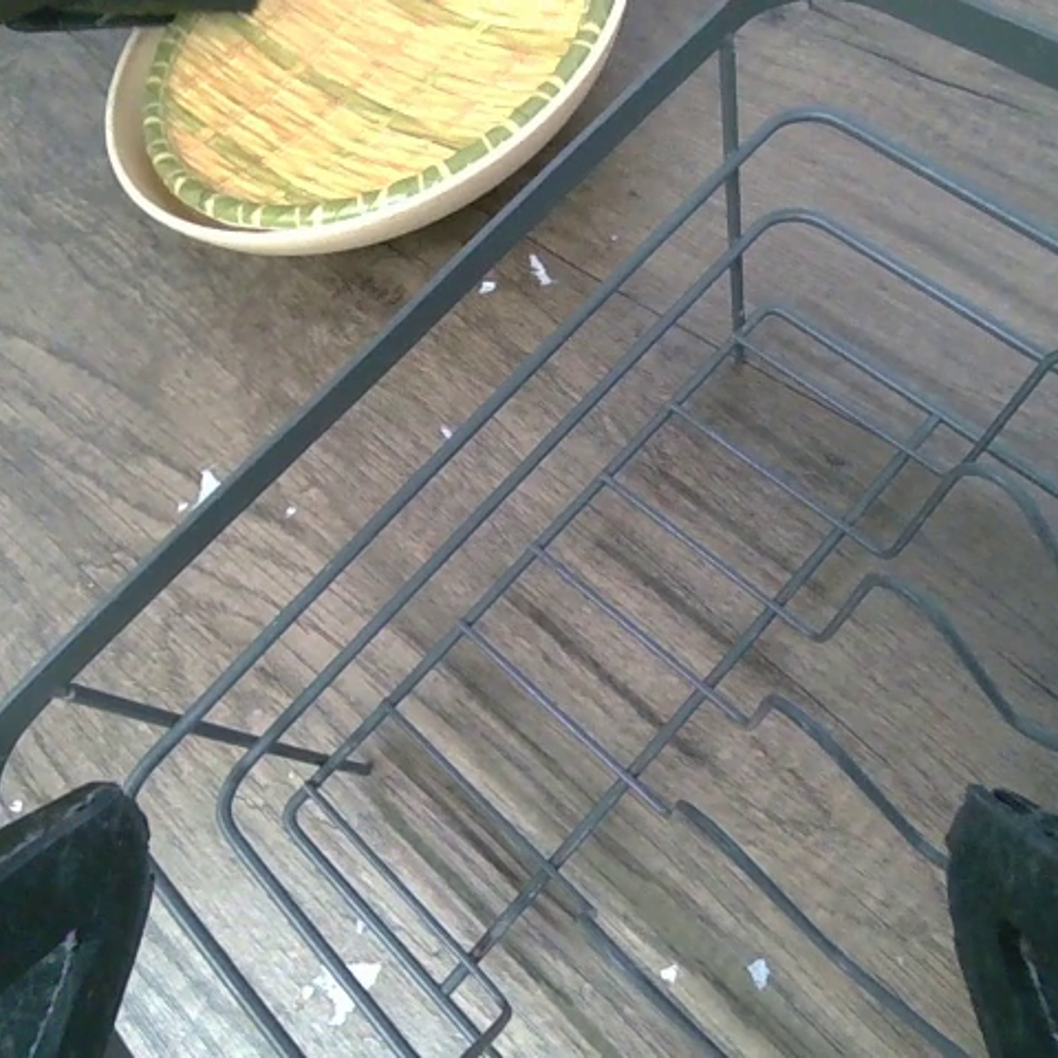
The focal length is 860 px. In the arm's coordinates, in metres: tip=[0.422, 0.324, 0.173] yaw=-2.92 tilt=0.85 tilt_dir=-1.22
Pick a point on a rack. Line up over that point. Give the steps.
Rack: pixel (466, 633)
Spot straight below the gripper: (625, 872)
Error right in the image ≈ -0.040 m
Error up in the image ≈ 0.062 m
Image right, in the arm's axes = (cos(yaw), sin(yaw)) = (cos(-2.92), sin(-2.92)) = (-0.976, -0.220)
Image up, in the arm's axes = (-sin(yaw), cos(yaw)) = (0.220, -0.976)
Move = error right × image right + error up × image up = -0.040 × (-0.976, -0.220) + 0.062 × (0.220, -0.976) = (0.053, -0.052) m
Target = tip + move = (0.422, 0.324) + (0.053, -0.052) = (0.475, 0.272) m
Distance to move = √(0.053² + (-0.052)²) = 0.074 m
Lined up to begin with (within 0.02 m)? 0.074 ≥ 0.02, so no
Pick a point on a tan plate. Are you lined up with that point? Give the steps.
Tan plate: pixel (369, 219)
Spot straight below the gripper: (625, 872)
Error right in the image ≈ -0.071 m
Error up in the image ≈ 0.191 m
Image right, in the arm's axes = (cos(yaw), sin(yaw)) = (cos(-2.92), sin(-2.92)) = (-0.976, -0.220)
Image up, in the arm's axes = (-sin(yaw), cos(yaw)) = (0.220, -0.976)
Move = error right × image right + error up × image up = -0.071 × (-0.976, -0.220) + 0.191 × (0.220, -0.976) = (0.111, -0.171) m
Target = tip + move = (0.422, 0.324) + (0.111, -0.171) = (0.533, 0.153) m
Distance to move = √(0.111² + (-0.171)²) = 0.204 m
Lined up (within 0.02 m)? 0.204 ≥ 0.02, so no
